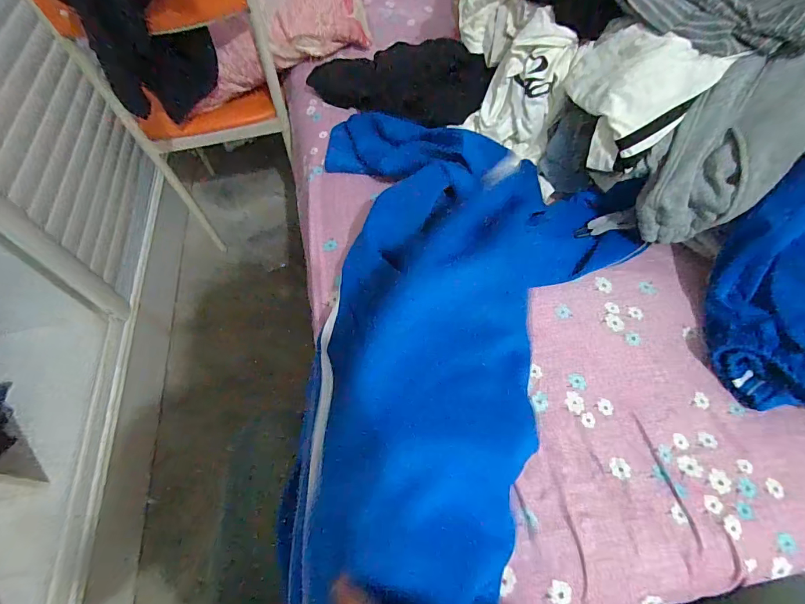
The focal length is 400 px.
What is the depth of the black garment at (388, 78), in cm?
76.0
